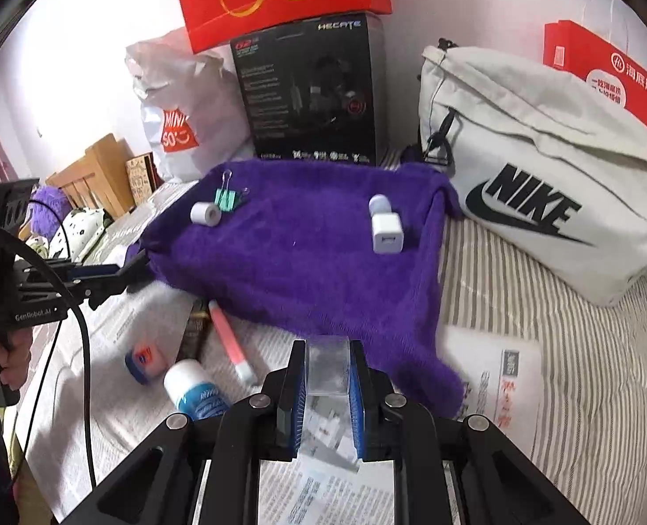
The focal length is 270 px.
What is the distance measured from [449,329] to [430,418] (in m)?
0.140

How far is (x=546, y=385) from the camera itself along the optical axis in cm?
13.9

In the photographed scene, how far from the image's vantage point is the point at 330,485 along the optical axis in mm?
125

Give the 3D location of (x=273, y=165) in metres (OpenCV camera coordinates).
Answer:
(-0.069, -0.136, 0.360)

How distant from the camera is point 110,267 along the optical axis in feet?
0.676

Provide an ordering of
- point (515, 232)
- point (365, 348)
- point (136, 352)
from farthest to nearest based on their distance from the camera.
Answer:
point (515, 232)
point (136, 352)
point (365, 348)

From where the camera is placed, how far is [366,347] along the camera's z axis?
166 millimetres

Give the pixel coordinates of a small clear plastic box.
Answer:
(327, 368)

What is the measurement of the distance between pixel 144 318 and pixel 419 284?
0.272 m

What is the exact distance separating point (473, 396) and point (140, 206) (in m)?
0.588

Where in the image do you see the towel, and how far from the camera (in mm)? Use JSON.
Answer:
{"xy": [313, 262], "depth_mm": 256}

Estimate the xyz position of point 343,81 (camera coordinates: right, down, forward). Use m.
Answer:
(0.025, -0.239, 0.301)

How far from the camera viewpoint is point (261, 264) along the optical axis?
0.867 ft

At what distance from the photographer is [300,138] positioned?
39.0 centimetres

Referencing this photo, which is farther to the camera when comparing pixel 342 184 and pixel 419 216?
pixel 342 184

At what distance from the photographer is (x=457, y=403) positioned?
0.133 m

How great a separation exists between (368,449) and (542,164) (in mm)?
252

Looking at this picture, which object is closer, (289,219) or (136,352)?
(136,352)

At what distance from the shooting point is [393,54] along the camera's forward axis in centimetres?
31.7
